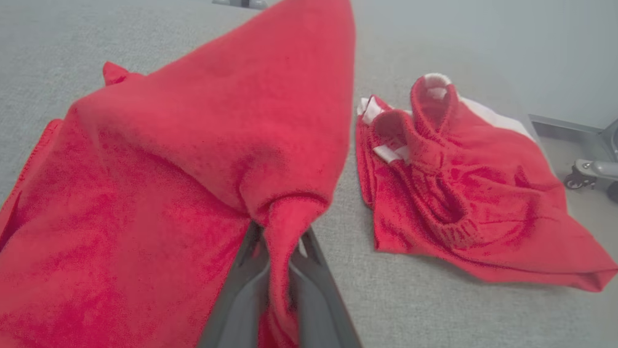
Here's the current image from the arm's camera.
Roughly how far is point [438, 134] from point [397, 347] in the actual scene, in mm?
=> about 143mm
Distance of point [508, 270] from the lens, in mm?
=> about 202mm
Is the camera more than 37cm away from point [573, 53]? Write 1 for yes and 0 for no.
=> 1
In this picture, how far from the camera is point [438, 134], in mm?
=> about 225mm
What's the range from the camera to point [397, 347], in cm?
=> about 18.3cm
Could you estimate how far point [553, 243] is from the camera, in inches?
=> about 7.8in
